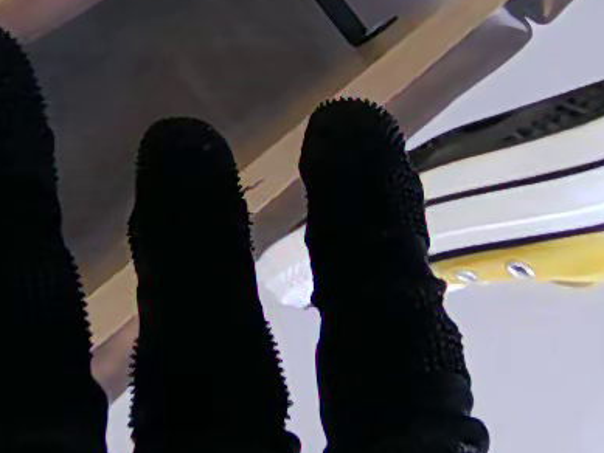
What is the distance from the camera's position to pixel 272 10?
0.52 m

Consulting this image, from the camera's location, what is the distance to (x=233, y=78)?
506 mm

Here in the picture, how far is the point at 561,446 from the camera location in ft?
1.84

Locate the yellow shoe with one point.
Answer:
(569, 200)

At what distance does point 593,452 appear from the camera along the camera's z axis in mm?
565

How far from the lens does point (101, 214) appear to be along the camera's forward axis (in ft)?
1.56

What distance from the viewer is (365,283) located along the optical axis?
0.12 metres

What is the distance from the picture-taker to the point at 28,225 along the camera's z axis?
92mm

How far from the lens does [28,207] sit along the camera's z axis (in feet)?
0.30
